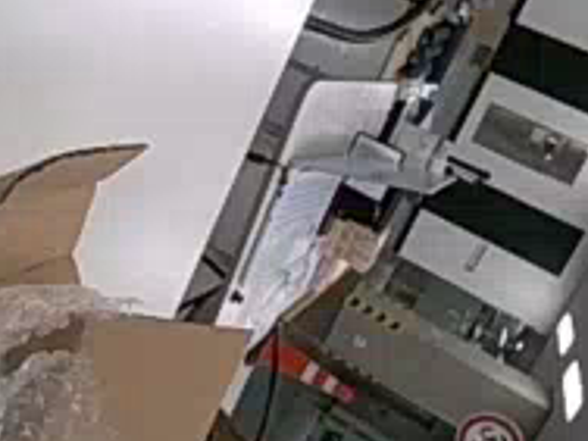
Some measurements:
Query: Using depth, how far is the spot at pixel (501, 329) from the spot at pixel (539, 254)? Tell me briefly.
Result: roughly 1.22 meters
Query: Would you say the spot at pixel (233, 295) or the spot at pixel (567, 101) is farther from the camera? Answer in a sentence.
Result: That would be the spot at pixel (567, 101).
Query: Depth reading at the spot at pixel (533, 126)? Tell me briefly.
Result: Looks like 9.49 meters.
